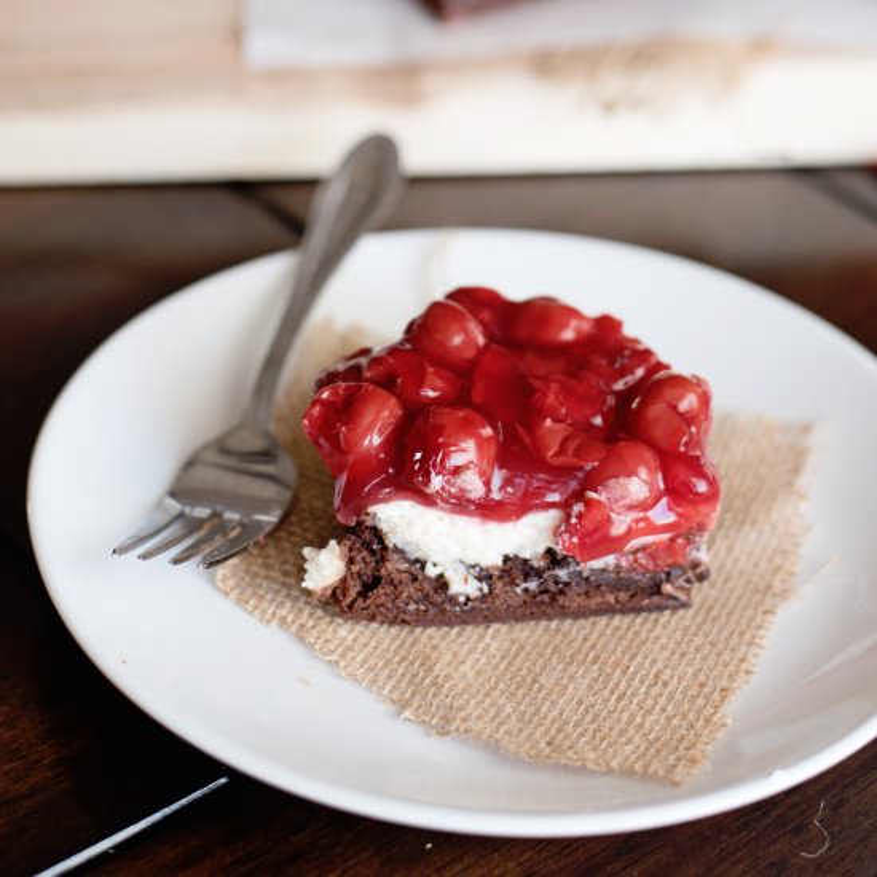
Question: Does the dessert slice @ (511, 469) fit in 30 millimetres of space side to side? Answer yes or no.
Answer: no

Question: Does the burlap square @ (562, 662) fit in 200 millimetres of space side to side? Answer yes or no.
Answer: yes

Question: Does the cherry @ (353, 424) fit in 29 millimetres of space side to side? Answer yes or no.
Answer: yes

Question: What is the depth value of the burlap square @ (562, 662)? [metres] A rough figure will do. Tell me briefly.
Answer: The camera sees the burlap square @ (562, 662) at a depth of 0.34 metres.

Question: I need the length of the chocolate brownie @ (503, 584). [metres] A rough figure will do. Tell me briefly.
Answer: Measured along its longest side, the chocolate brownie @ (503, 584) is about 0.07 metres.

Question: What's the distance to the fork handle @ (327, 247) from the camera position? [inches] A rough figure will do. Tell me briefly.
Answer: The fork handle @ (327, 247) is at a depth of 17 inches.

